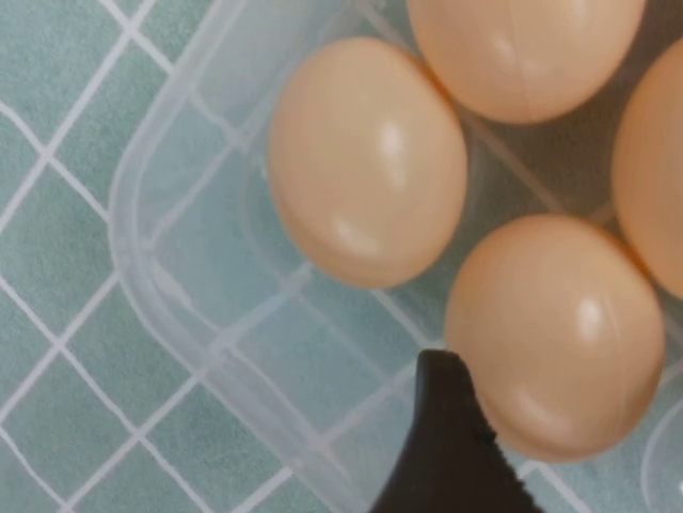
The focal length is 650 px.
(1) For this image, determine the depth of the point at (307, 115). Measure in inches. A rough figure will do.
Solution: 5 inches
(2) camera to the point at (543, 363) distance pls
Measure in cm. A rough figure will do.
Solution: 12 centimeters
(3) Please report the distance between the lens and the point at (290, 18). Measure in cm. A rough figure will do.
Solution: 16 centimeters
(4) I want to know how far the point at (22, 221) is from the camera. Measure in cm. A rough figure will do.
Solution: 21 centimeters
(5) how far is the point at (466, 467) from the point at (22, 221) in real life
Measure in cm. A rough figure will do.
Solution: 19 centimeters
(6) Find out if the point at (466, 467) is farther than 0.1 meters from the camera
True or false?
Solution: False
